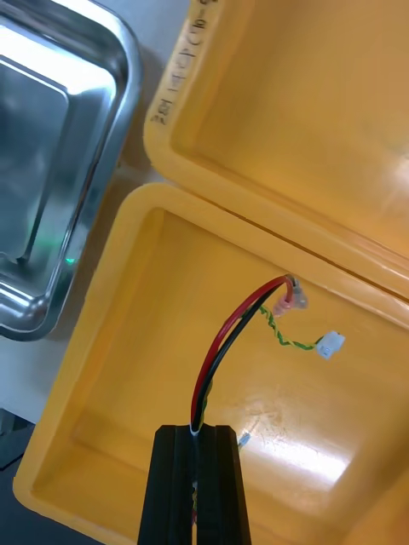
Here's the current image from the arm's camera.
Tell me the distance from the viewpoint to the spot at x=268, y=189. Give it in centimeters. Number only.
25.4
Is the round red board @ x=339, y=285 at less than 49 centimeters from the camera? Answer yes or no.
No round red board visible.
